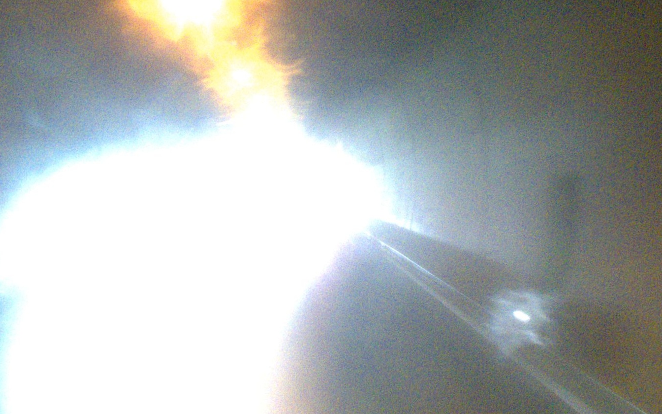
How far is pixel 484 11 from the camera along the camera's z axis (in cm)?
1425

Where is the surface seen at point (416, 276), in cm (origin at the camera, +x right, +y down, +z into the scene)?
(154, 120, 1437)

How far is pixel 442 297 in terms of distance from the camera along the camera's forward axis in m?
11.6

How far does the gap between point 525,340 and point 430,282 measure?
5062 mm

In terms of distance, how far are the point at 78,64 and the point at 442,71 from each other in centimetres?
935

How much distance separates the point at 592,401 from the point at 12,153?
51.7 feet

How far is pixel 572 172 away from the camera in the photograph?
11.6 m

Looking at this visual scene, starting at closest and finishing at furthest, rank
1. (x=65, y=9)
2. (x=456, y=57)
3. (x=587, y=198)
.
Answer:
(x=587, y=198) < (x=65, y=9) < (x=456, y=57)

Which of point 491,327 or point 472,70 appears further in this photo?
point 472,70

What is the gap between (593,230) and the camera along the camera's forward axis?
10.4 meters

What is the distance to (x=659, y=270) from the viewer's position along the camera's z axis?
8296mm

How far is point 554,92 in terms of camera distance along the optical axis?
11782mm

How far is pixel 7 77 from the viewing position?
16.8 meters

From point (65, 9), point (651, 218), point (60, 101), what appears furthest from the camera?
point (60, 101)

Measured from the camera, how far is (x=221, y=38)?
18.9m

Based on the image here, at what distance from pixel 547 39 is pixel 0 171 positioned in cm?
1189

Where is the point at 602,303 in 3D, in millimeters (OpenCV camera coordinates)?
(3203, 1087, 9463)

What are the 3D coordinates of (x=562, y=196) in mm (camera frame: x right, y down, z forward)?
(3564, -147, 12281)

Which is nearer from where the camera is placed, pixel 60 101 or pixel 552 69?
pixel 552 69

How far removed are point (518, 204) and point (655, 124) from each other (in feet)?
19.0

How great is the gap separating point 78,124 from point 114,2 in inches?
322

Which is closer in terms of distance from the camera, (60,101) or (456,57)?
(456,57)

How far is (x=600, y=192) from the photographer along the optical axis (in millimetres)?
10276
